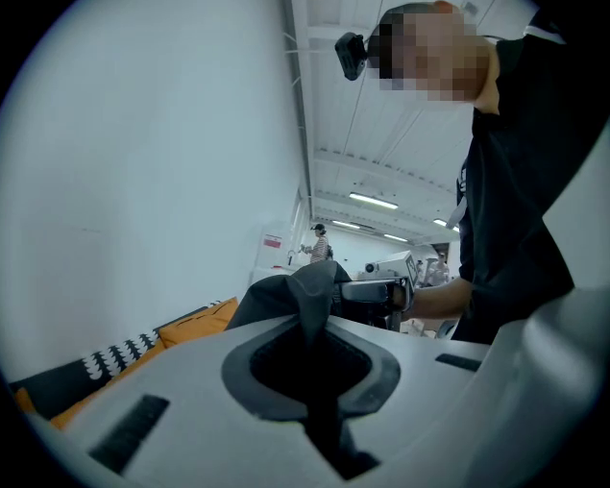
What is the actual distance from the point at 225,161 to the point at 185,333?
76.9 cm

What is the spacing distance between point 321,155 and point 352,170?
718 millimetres

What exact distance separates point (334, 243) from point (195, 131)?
13.941 feet

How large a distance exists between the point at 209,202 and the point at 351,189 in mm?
3248

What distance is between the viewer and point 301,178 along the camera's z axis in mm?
2593

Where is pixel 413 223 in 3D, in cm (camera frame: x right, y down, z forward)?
(321.7, -62.4, 372.7)

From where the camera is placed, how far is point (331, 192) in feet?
12.12

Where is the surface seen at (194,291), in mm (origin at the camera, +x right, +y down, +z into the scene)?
(-533, 228, 584)

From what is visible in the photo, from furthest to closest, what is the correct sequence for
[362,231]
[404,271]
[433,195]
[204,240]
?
[362,231] > [433,195] > [204,240] > [404,271]

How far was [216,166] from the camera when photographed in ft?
1.86

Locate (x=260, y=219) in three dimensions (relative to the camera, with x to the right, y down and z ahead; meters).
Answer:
(-0.385, -0.215, 1.229)

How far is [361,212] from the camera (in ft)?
13.37

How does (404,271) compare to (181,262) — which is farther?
(181,262)

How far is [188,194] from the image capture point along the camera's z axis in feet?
1.52

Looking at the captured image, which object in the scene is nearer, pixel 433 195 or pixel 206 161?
pixel 206 161

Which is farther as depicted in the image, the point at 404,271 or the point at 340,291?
the point at 404,271

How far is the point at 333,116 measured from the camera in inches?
56.42

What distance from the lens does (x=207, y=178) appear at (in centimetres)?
53.9

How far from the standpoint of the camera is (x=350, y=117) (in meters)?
1.39

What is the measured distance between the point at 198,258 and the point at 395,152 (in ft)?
8.33

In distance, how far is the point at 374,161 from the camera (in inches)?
81.79

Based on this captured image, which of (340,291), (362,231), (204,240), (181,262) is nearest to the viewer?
(340,291)

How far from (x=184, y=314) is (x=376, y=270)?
799 millimetres
